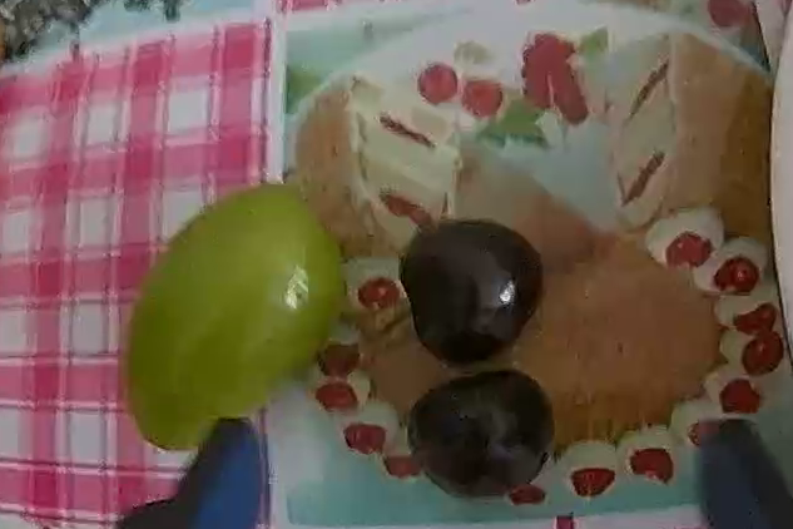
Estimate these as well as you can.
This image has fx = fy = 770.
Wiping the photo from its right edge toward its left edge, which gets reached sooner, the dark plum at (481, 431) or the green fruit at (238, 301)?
the dark plum

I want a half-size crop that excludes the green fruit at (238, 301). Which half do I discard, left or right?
left

